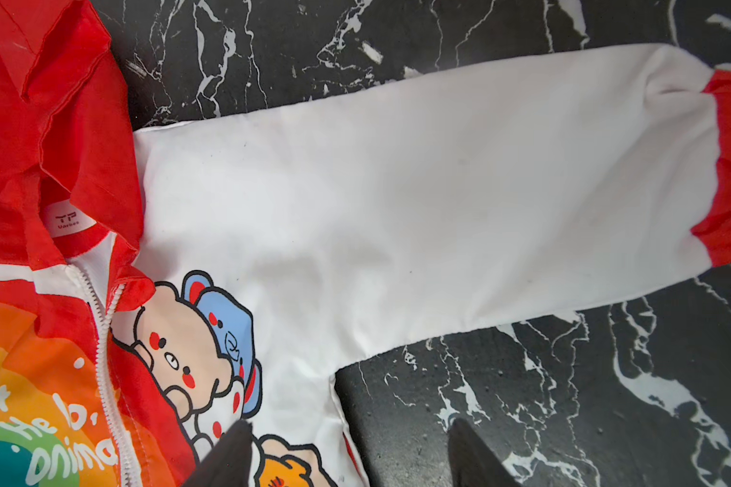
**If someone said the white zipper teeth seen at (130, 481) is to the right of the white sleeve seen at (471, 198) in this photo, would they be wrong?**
Yes.

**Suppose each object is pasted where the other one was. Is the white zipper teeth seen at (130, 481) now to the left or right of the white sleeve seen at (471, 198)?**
Right.

